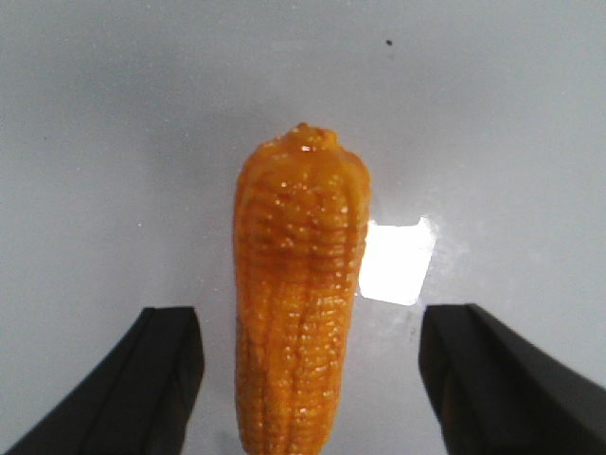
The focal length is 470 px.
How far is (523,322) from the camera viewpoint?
187 mm

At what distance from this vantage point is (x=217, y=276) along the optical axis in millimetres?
187

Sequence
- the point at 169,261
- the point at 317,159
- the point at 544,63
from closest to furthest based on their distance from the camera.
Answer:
the point at 317,159 → the point at 544,63 → the point at 169,261

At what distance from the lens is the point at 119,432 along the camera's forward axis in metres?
0.074

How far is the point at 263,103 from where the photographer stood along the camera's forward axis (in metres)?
0.166

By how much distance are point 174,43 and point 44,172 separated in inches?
2.75

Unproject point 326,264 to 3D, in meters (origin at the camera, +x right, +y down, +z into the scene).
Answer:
(0.008, 0.014, 0.135)

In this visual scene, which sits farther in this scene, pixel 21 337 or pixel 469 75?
pixel 21 337

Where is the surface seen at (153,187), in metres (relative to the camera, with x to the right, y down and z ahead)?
(-0.055, -0.011, 0.177)

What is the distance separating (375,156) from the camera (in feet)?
0.556

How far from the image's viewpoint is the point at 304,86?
0.163m

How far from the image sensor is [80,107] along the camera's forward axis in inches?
6.65

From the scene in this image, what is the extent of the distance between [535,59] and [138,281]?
16.7cm

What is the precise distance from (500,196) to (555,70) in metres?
0.046

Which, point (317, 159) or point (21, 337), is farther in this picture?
point (21, 337)

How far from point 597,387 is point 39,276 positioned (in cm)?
19.1

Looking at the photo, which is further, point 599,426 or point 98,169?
point 98,169

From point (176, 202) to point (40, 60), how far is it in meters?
0.067

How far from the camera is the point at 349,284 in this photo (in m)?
0.142

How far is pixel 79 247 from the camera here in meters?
0.185

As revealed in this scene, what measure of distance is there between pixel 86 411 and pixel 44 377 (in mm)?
153

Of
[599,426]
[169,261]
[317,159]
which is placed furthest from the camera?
[169,261]

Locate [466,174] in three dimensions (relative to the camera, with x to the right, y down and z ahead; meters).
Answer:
(0.060, -0.015, 0.170)
